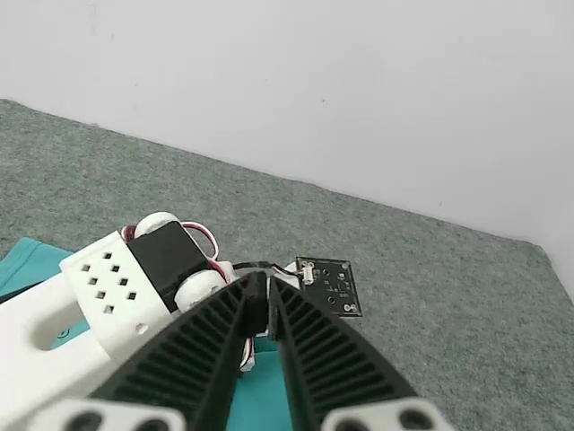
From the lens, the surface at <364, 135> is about 551 mm away.
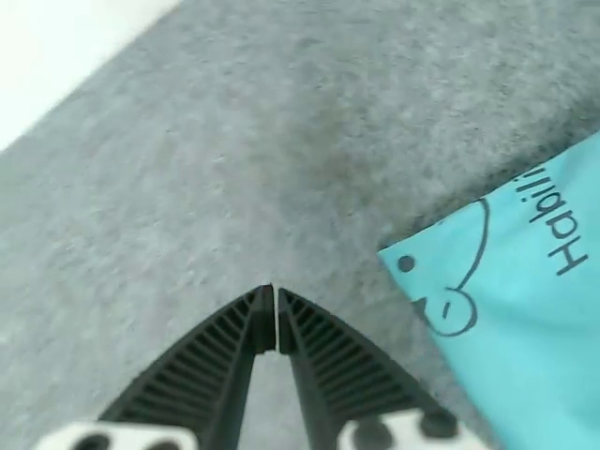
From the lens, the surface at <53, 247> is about 293 mm away.
